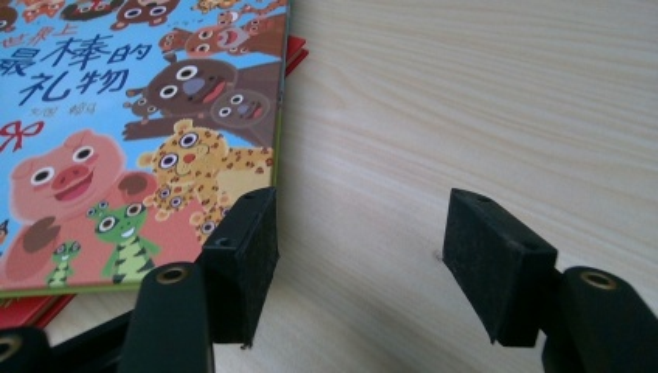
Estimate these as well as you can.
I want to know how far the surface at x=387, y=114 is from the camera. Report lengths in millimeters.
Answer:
191 millimeters
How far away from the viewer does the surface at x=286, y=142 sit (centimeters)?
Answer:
18.8 centimeters
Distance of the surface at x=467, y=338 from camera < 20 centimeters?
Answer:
yes
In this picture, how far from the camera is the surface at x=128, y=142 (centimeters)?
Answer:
15.4 centimeters
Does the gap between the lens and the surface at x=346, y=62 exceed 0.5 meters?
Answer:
no
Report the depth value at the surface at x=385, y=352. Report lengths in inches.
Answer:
4.9 inches
